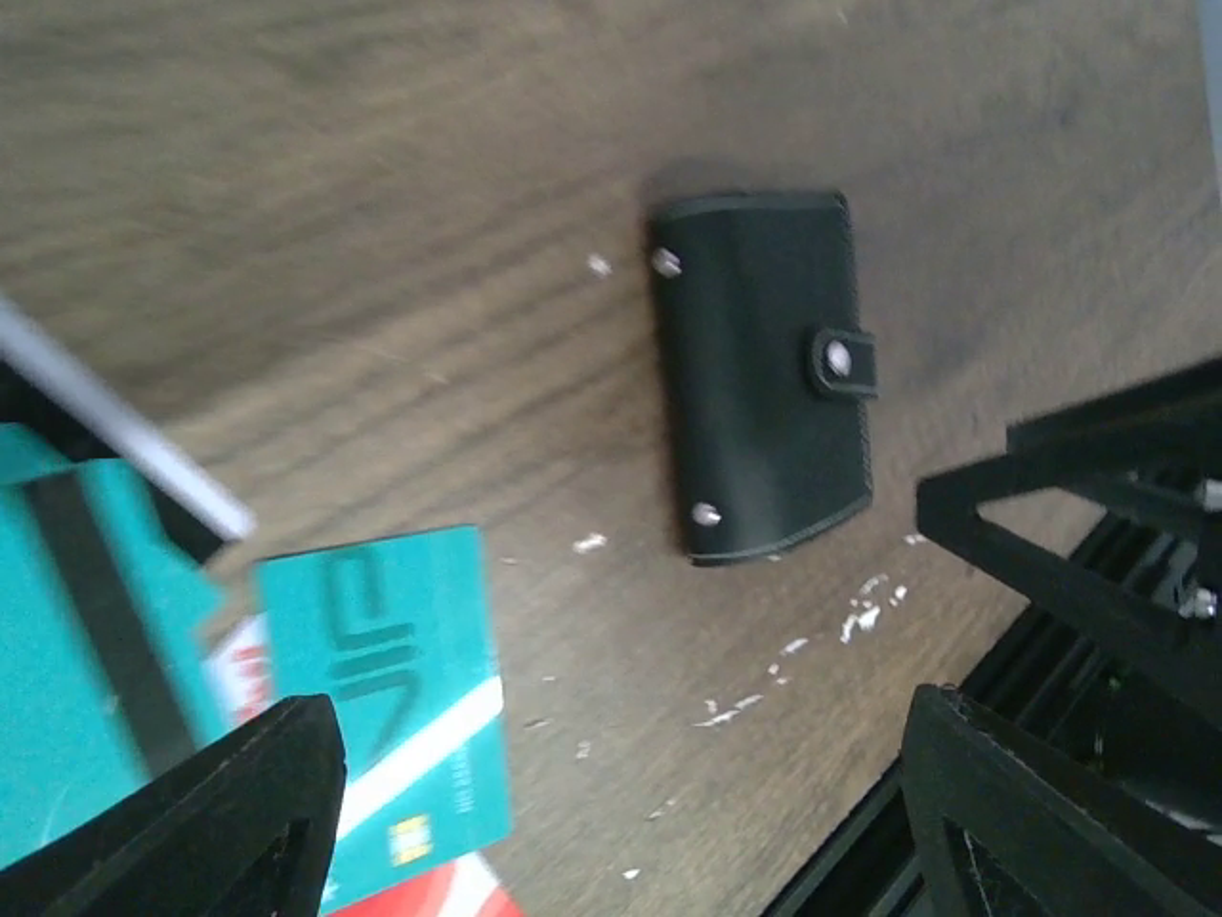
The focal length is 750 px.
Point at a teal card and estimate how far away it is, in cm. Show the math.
Position in the image: (379, 625)
Opposite edges: (365, 544), (418, 874)
Span in the image = sqrt((418 - 365)^2 + (874 - 544)^2) = 334 px
Actual span ≈ 8.6 cm
Depth = focal length * actual span / span in the image = 750 * 8.6 / 334 = 19.3 cm
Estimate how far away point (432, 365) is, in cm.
18.5
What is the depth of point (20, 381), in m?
0.140
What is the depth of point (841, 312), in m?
0.241
